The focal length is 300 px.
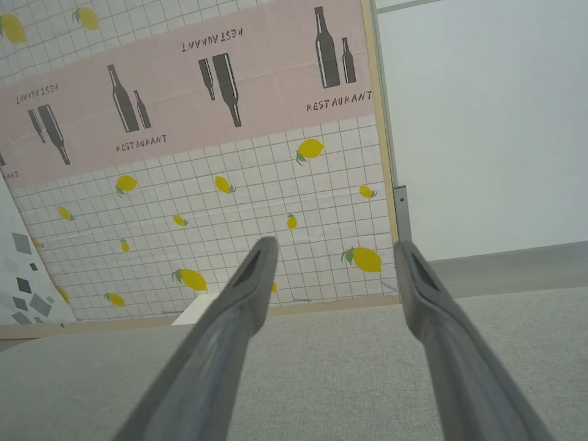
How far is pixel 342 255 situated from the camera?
90.8 centimetres

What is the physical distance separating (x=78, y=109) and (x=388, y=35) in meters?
0.953

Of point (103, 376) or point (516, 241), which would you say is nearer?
point (103, 376)

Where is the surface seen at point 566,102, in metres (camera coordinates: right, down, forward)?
(0.803, -0.350, 0.789)

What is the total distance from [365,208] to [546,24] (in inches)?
28.53

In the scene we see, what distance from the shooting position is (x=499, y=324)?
317 mm

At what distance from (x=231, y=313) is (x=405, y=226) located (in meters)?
0.994

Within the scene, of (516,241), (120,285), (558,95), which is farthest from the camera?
(120,285)

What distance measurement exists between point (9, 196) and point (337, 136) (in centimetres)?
116.7

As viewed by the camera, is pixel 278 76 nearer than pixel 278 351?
No

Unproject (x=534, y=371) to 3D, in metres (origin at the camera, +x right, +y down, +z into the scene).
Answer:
(0.216, 0.137, 0.245)

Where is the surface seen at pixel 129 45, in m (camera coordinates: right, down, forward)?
(-0.449, -0.482, 0.853)

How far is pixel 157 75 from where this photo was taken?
0.864 meters

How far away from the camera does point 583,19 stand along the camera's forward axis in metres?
0.718

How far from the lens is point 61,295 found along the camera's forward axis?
1.243 m

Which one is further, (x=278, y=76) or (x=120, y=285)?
(x=120, y=285)

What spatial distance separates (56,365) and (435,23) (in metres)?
1.148

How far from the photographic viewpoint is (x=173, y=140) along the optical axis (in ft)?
3.006

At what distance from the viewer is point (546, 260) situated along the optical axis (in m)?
0.938

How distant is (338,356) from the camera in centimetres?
33.3

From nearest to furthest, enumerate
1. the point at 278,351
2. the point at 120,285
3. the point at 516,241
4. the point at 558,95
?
1. the point at 278,351
2. the point at 558,95
3. the point at 516,241
4. the point at 120,285

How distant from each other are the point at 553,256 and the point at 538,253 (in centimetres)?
5.2

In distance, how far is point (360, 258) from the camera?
0.897 m
